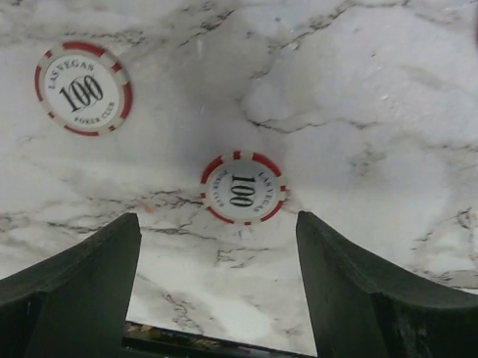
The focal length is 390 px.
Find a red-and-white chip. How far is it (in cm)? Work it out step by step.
Pixel: (243, 188)
Opposite edges: (203, 188), (286, 188)
Span in pixels = 286 - 203 = 83 px
Physical span ≈ 3.9 cm
Distance from the camera = focal length * physical span / span in pixels = 390 * 3.9 / 83 = 18.3 cm
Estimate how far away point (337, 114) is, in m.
0.161
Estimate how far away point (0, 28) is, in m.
0.150
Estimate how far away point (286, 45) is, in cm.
14.8
